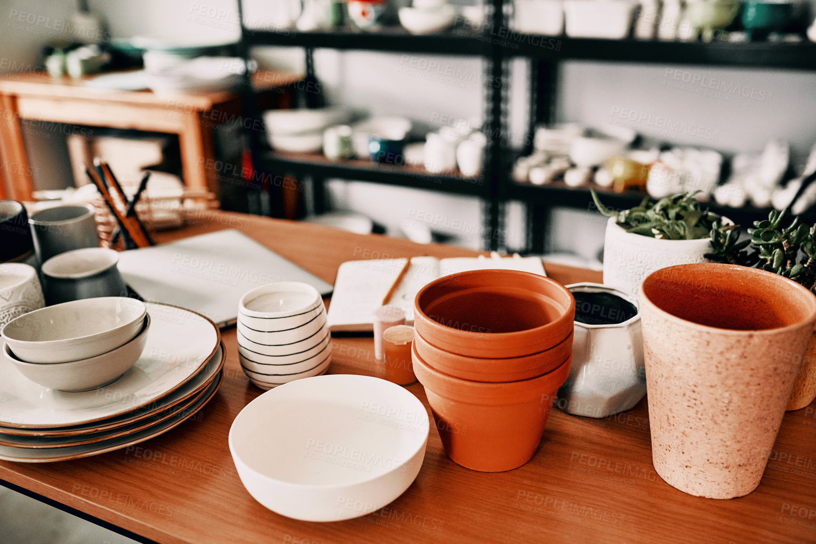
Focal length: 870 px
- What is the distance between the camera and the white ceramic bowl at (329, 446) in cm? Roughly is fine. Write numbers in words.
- Seventy-six centimetres
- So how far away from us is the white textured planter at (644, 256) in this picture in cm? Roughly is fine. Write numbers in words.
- Eighty-six centimetres
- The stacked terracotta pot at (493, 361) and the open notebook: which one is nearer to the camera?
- The stacked terracotta pot
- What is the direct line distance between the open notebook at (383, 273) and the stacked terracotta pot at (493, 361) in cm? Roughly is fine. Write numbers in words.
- Forty-three centimetres
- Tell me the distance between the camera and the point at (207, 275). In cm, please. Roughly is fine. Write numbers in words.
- One hundred eleven centimetres
